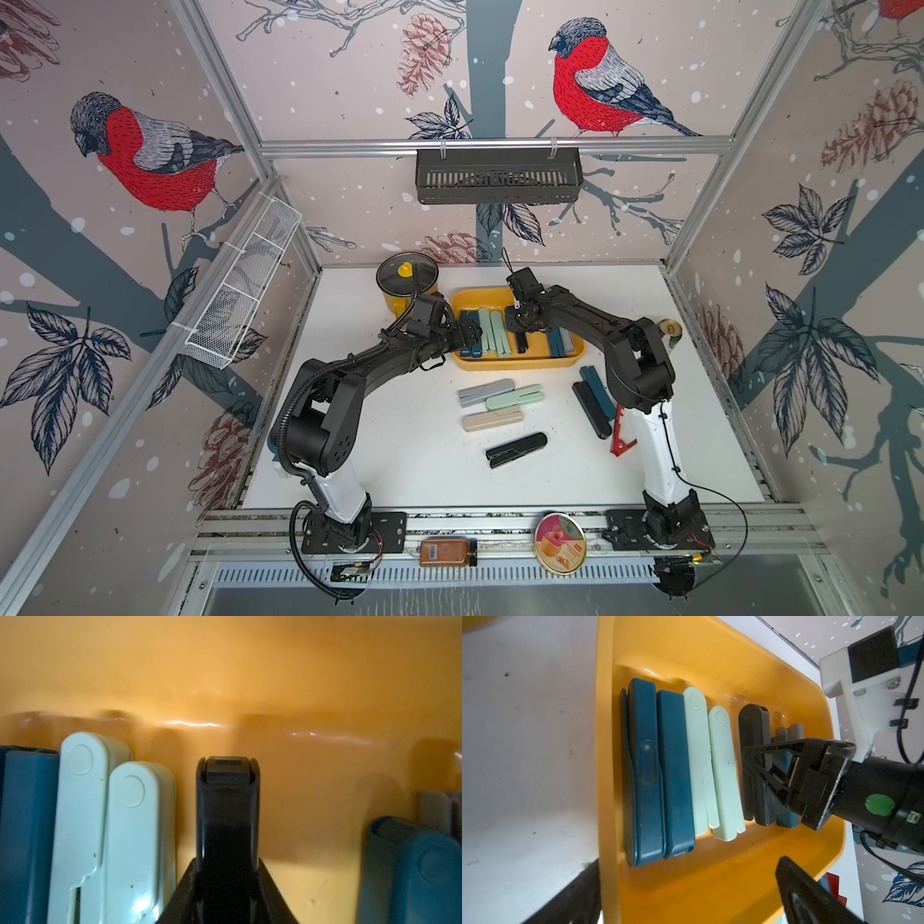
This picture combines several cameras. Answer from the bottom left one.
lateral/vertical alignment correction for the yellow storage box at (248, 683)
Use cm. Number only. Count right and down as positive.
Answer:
1.2, -8.4
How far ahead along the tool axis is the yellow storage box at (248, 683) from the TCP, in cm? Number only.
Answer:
5.6
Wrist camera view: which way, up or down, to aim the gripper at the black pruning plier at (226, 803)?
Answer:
up
